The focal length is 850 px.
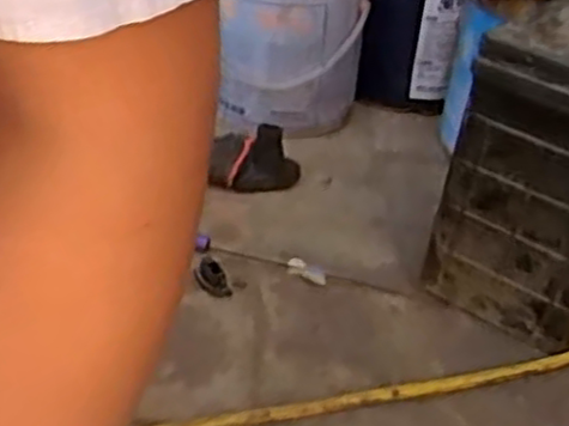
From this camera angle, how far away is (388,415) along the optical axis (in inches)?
20.75

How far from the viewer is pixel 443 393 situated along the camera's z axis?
0.549 meters

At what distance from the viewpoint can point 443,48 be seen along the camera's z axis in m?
0.885

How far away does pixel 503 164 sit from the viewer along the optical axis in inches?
22.41

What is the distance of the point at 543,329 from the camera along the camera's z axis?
0.590 metres

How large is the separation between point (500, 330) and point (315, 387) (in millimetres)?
150

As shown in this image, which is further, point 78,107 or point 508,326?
point 508,326

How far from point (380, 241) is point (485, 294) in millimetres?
123

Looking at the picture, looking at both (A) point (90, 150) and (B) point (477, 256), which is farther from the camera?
(B) point (477, 256)

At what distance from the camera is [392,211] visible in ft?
2.489

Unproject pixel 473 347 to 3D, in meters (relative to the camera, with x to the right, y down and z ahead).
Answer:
(0.139, 0.099, 0.628)

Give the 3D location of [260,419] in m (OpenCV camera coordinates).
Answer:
(-0.015, 0.127, 0.523)

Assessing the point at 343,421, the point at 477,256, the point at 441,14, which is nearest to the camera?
the point at 343,421

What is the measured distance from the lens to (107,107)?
0.201m

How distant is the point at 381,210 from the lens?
0.761 meters

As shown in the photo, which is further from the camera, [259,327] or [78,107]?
[259,327]

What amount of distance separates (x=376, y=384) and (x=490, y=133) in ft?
0.601

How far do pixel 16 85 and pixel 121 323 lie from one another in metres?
0.065

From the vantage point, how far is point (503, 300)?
605mm

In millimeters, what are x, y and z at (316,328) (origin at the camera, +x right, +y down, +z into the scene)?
(23, 83, 612)

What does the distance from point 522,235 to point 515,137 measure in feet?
0.225

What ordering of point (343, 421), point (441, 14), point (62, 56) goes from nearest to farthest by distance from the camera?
point (62, 56) → point (343, 421) → point (441, 14)
